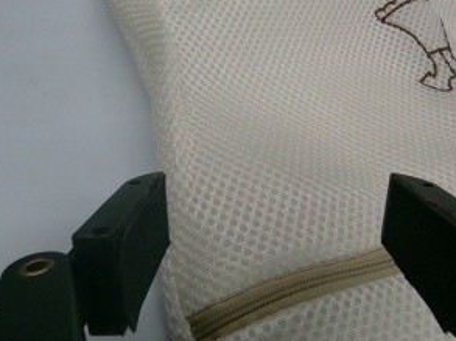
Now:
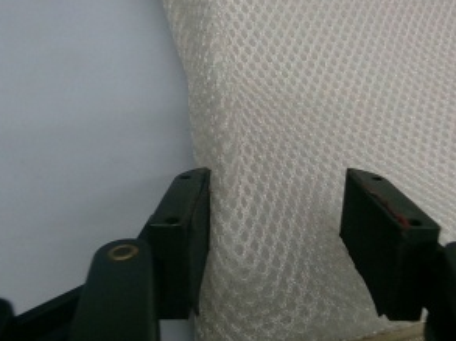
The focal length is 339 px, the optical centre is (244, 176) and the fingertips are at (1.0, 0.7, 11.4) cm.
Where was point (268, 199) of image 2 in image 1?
[229, 201]
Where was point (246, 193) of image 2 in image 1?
[205, 197]
